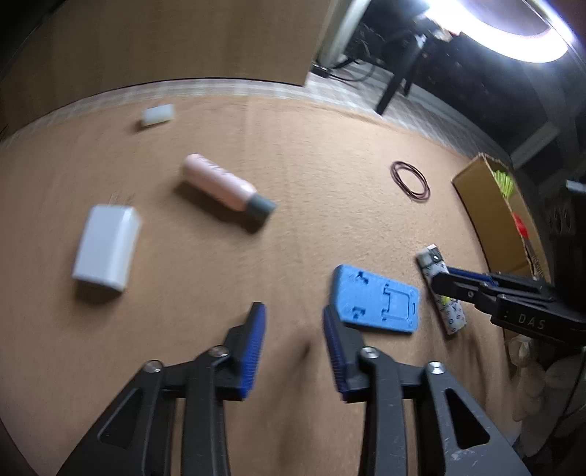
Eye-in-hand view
Input: camera to the white charger seen at (x=108, y=253) distance pls
Output: The camera is separated from the white charger seen at (x=108, y=253) by 93 millimetres.
Input: camera to the surface at (x=317, y=75) distance pls
Output: The camera is separated from the surface at (x=317, y=75) by 269 millimetres.
Input: camera to the small white block seen at (x=158, y=114) distance pls
Output: The camera is separated from the small white block seen at (x=158, y=114) by 152 millimetres.
Input: camera to the blue plastic plate seen at (x=377, y=298) distance pls
Output: The camera is separated from the blue plastic plate seen at (x=377, y=298) by 145 millimetres.
Input: camera to the surface at (x=369, y=93) distance pls
Output: The camera is separated from the surface at (x=369, y=93) by 291 millimetres.
Input: camera to the grey cap seen at (x=260, y=208) distance pls
Output: The camera is separated from the grey cap seen at (x=260, y=208) by 137 millimetres.
Input: Say which is more distant from the camera: the surface at (x=471, y=137) or the surface at (x=198, y=148).
Output: Between the surface at (x=471, y=137) and the surface at (x=198, y=148), the greater distance from the camera belongs to the surface at (x=471, y=137).
